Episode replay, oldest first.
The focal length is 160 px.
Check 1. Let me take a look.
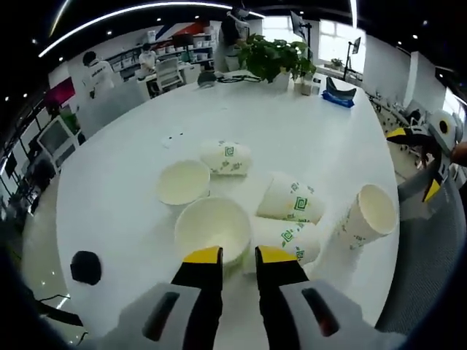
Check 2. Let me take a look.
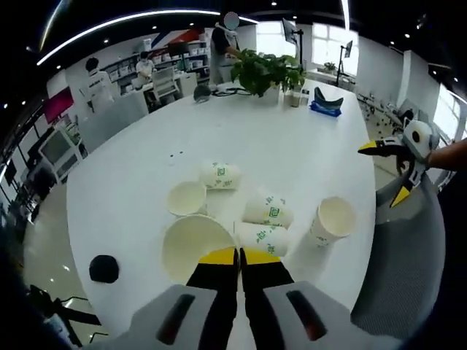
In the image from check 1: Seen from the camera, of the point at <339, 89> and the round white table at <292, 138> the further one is the point at <339, 89>.
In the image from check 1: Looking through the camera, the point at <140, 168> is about 32.0 centimetres away.
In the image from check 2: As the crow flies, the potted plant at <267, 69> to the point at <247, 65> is 9.8 centimetres.
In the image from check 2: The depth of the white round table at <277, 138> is 50.0 centimetres.
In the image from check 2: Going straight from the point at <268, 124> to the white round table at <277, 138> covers 11.2 centimetres.
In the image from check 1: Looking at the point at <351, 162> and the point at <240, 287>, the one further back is the point at <351, 162>.
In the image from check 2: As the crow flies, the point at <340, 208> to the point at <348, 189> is 18.0 centimetres.
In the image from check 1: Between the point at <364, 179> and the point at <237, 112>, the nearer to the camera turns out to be the point at <364, 179>.
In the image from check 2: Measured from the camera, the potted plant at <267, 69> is 57.9 centimetres away.
